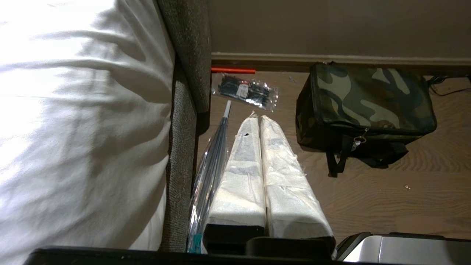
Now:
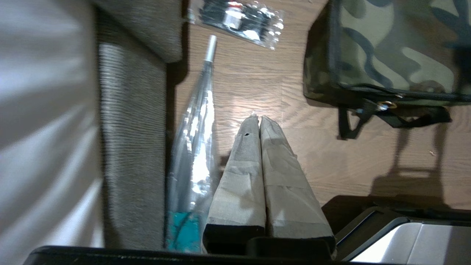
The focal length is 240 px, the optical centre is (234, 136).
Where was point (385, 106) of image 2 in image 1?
[359, 142]
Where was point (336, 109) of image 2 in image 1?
[324, 153]
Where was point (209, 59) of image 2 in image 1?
[225, 115]
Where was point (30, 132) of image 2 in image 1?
[154, 102]
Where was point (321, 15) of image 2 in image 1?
[304, 87]
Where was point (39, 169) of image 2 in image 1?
[154, 122]
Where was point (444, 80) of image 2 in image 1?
[393, 120]
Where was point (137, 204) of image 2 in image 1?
[178, 196]
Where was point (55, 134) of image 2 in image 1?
[159, 110]
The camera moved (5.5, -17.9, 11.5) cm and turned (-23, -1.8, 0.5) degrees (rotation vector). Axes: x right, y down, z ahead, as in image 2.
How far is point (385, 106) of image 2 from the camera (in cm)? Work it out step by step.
Same point in image 1: (359, 142)
Lens distortion: small
With the camera's turn undone = (359, 142) rotated by (23, 1.8, -0.5) degrees = (379, 39)
Disparity in y = 39 − 106 = -67 px
Pixels from centre = 39 − 136 = -97 px
Depth = (focal length × move down − pixels from centre × move ahead) ÷ disparity = (240 × (-17.9) − (-97) × 11.5) ÷ (-67) = (-4296 − (-1115.5)) ÷ (-67) = -3180.5 ÷ (-67) = 47.5 cm
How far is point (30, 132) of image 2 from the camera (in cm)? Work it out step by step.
Same point in image 1: (154, 102)
Lens distortion: small
With the camera's turn undone = (154, 102) rotated by (23, 1.8, -0.5) degrees = (150, -7)
Disparity in y = -7 − 132 = -139 px
Pixels from centre = -7 − 136 = -143 px
Depth = (focal length × move down − pixels from centre × move ahead) ÷ disparity = (240 × (-17.9) − (-143) × 11.5) ÷ (-139) = (-4296 − (-1644.5)) ÷ (-139) = -2651.5 ÷ (-139) = 19.1 cm
